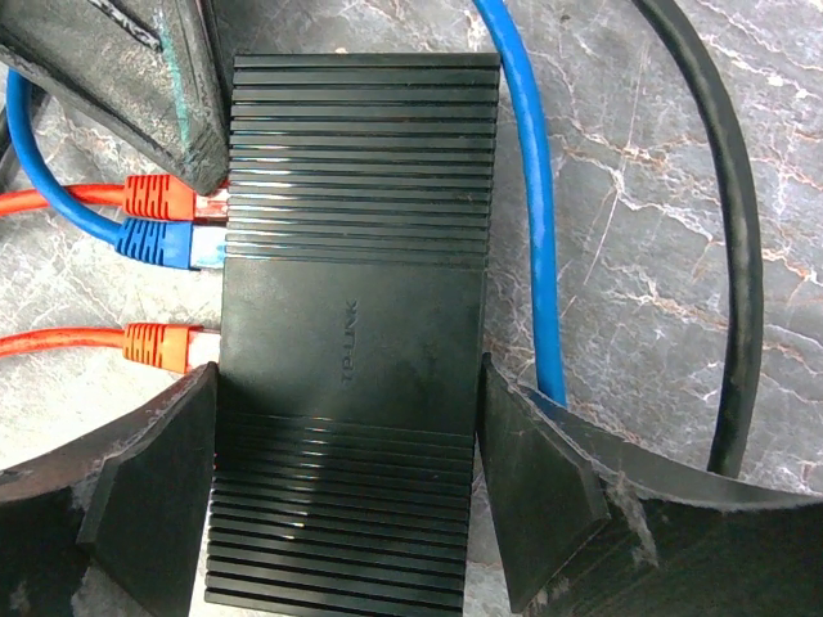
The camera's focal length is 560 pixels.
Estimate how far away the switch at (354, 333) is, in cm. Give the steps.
Physical size ≈ 6.3 cm
Endpoints: (222, 326), (482, 340)
Size in pixels = √((482 − 222)² + (340 − 326)²) = 260 px
Distance from the camera = focal length × physical size ÷ size in pixels = 560 × 6.3 ÷ 260 = 13.6 cm
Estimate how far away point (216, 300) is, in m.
0.17
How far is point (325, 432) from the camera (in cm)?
13.6
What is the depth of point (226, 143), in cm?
14.4
